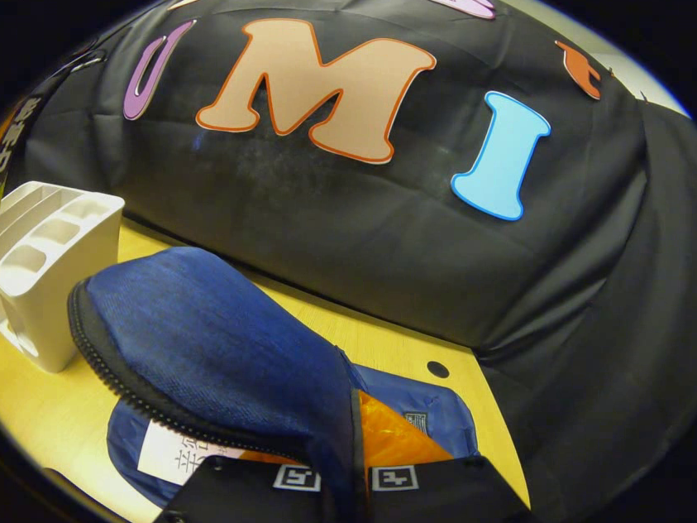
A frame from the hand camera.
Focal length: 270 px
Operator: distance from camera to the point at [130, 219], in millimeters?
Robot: 504 mm
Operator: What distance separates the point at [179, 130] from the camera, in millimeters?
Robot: 400 mm
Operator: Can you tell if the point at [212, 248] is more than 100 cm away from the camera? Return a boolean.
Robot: false
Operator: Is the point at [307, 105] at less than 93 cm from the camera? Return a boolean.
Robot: true
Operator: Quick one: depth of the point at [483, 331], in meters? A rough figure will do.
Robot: 0.57 m
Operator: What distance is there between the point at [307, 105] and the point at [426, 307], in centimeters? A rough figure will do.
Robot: 51 cm
